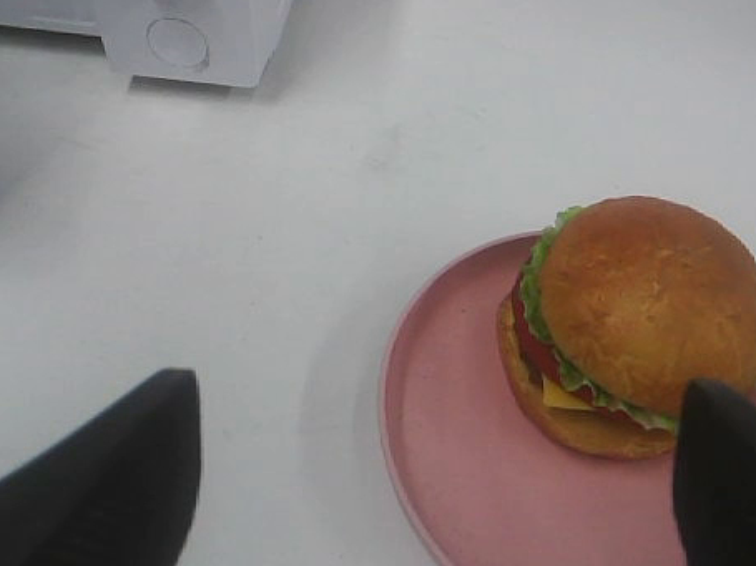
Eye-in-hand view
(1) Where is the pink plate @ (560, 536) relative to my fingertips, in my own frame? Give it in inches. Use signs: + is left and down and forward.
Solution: (-2.0, +7.0, +6.9)
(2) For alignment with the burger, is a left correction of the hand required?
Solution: No.
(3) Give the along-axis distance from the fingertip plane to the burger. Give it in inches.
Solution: 7.6
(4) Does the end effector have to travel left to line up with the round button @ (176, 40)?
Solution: Yes.
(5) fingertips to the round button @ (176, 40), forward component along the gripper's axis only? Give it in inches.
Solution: 15.8
